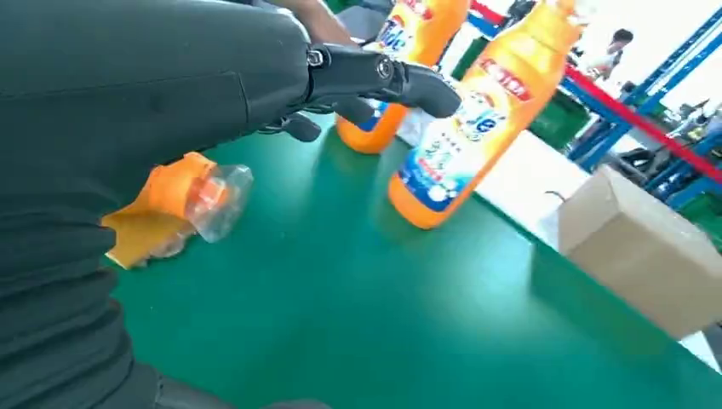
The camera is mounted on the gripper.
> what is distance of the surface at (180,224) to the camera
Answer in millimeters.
around 266 millimetres
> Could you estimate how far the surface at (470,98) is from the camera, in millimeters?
around 330 millimetres
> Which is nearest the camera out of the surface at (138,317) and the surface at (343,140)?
the surface at (138,317)
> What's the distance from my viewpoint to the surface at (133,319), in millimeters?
around 218 millimetres
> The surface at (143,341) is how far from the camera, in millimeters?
around 212 millimetres
